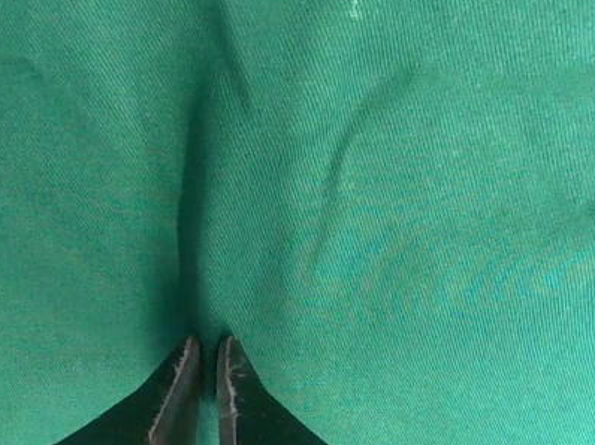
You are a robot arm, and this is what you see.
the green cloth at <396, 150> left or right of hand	Right.
